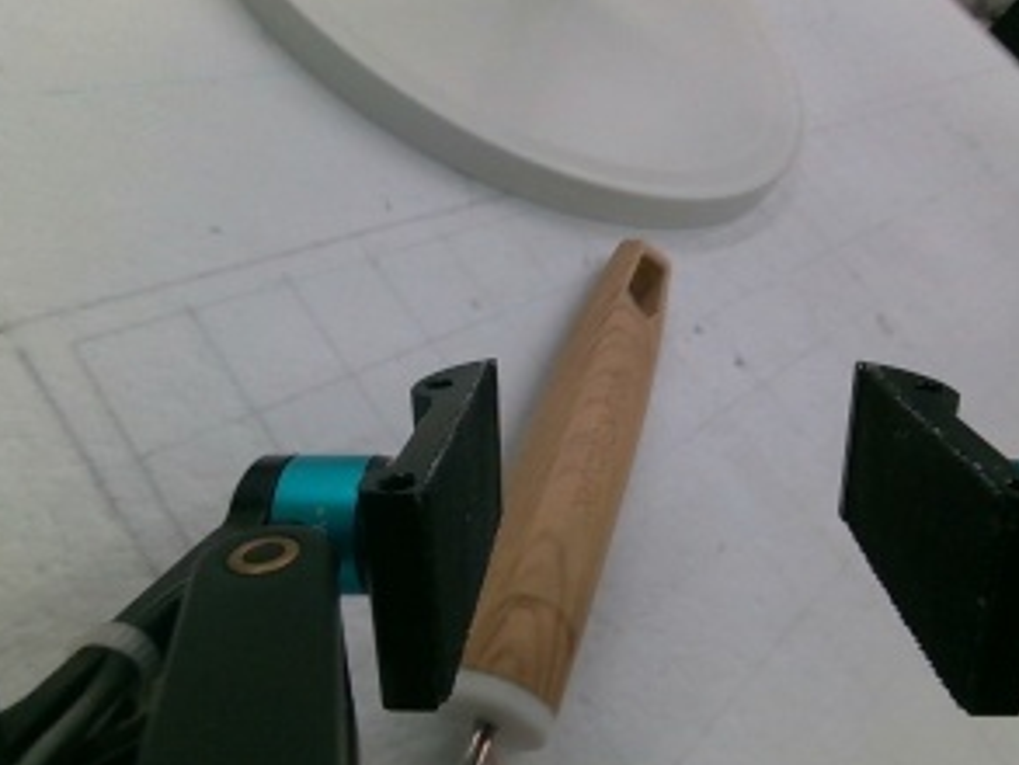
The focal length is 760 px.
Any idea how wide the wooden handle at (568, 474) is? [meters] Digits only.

0.022

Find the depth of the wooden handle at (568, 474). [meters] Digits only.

0.140

